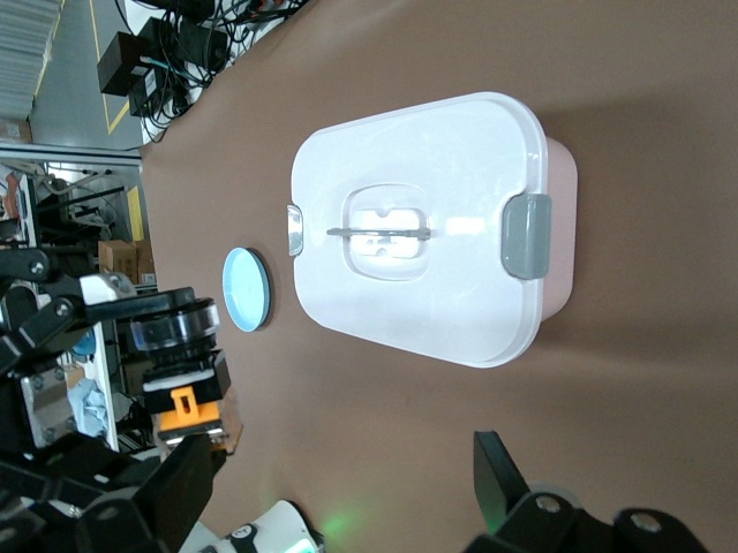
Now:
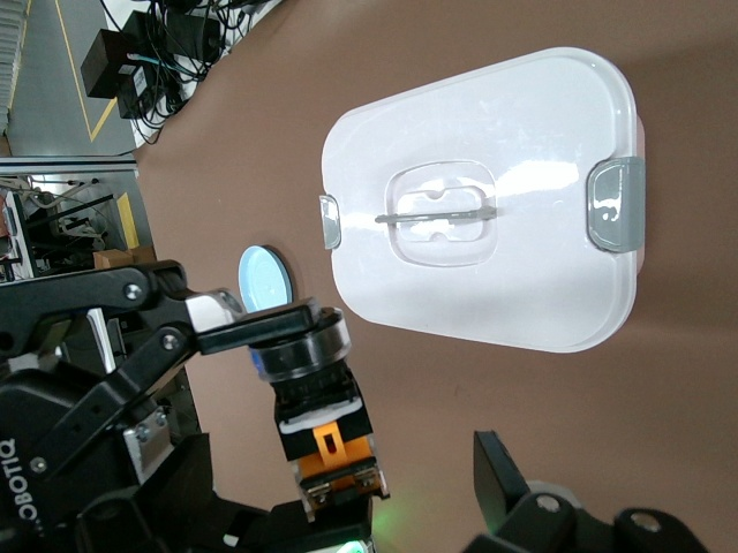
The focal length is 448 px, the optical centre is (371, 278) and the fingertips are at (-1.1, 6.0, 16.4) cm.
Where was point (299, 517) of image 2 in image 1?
[158, 464]
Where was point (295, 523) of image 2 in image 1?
[152, 468]
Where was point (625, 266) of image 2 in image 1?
[532, 292]
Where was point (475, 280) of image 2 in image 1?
[410, 294]
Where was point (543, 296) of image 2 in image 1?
[463, 314]
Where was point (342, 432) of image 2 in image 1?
[197, 396]
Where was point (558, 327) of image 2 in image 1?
[474, 343]
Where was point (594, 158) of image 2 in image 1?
[509, 192]
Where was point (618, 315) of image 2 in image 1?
[525, 335]
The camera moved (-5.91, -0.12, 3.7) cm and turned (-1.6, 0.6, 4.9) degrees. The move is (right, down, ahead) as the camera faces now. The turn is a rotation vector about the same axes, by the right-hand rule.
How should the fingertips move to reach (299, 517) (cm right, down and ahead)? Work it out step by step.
Match in image 1: (158, 464)
Lens distortion: small
Corrected for the turn = (158, 464) rotated by (1.6, -0.6, -4.9) degrees = (171, 468)
Disparity in x = 171 - 299 = -128 px
Pixels from centre = 171 - 371 = -200 px
Depth = (focal length · move right - pixels from centre · move ahead) / disparity = (448 · (-5.91) - (-200) · 3.7) / (-128) = (-2647.68 - (-740)) / (-128) = -1907.68 / (-128) = 14.9 cm
Right of the camera ≈ -2.4 cm
Down from the camera ≈ 8.1 cm
From the fingertips = (right, down, depth) - fingertips = (-2.4, 8.1, 14.9) - (-1.1, 6.0, 16.4) = (-1.3, 2.1, -1.5) cm
Would closing now pinch that exact spot? no
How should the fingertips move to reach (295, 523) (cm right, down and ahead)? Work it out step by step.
Match in image 1: (152, 468)
Lens distortion: small
Corrected for the turn = (152, 468) rotated by (1.6, -0.6, -4.9) degrees = (165, 472)
Disparity in x = 165 - 295 = -130 px
Pixels from centre = 165 - 371 = -206 px
Depth = (focal length · move right - pixels from centre · move ahead) / disparity = (448 · (-5.91) - (-206) · 3.7) / (-130) = (-2647.68 - (-762.2)) / (-130) = -1885.48 / (-130) = 14.5 cm
Right of the camera = (x - centre x) · depth / focal length = (295 - 371) · 14.5 / 448 = -2.5 cm
Down from the camera = (y - centre y) · depth / focal length = (523 - 278) · 14.5 / 448 = 7.9 cm
From the fingertips = (right, down, depth) - fingertips = (-2.5, 7.9, 14.5) - (-1.1, 6.0, 16.4) = (-1.4, 1.9, -1.9) cm
Would closing now pinch that exact spot? no
